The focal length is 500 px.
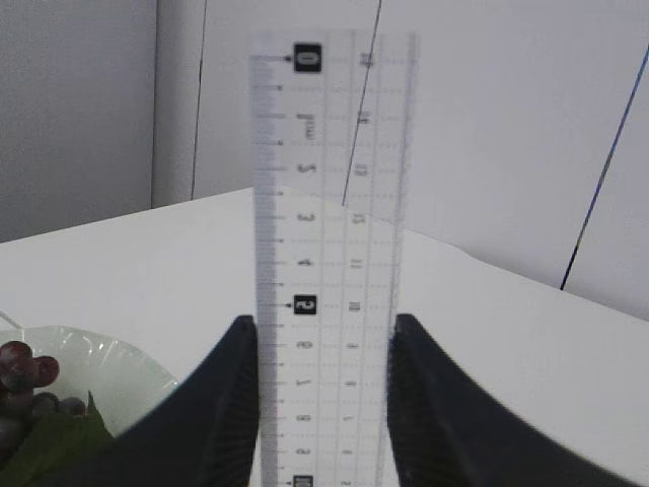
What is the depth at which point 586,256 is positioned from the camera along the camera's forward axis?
0.750 meters

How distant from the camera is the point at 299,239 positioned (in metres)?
0.103

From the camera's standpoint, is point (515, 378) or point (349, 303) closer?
point (349, 303)

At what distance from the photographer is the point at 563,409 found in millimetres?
481

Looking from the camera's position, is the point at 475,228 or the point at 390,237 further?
the point at 475,228

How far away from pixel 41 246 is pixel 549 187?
708mm

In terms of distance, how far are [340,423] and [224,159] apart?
1.044 metres

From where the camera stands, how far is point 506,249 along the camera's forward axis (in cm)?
80.9

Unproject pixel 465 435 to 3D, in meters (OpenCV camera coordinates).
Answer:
(0.020, 0.030, 0.071)

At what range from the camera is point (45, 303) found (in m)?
0.513

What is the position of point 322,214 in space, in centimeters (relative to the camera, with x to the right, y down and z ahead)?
(-0.1, -0.2, 10.1)

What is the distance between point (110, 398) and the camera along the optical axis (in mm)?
365

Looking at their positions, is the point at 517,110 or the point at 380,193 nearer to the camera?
the point at 380,193

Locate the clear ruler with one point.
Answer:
[329,254]

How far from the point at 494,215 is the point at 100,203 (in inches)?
33.55

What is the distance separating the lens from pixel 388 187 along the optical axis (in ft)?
0.330

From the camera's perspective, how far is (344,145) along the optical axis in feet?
0.319

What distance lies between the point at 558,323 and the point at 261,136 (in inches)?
25.36
